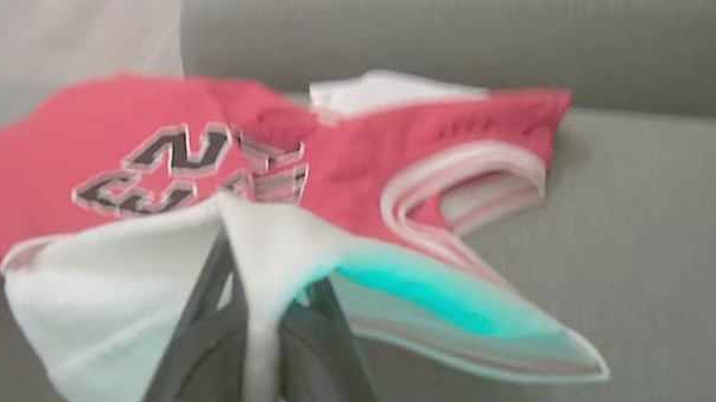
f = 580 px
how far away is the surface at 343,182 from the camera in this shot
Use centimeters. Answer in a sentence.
From the viewpoint of this photo, the surface at 343,182 is 30 cm away.

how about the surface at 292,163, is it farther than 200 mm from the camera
yes

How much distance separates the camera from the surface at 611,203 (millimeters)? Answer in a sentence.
The z-distance from the camera to the surface at 611,203 is 317 mm.

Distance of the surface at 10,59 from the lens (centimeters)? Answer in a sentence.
The surface at 10,59 appears at a camera distance of 113 cm.

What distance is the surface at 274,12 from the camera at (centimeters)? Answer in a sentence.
From the lens, the surface at 274,12 is about 54 cm away.

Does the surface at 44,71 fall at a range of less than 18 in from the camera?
no

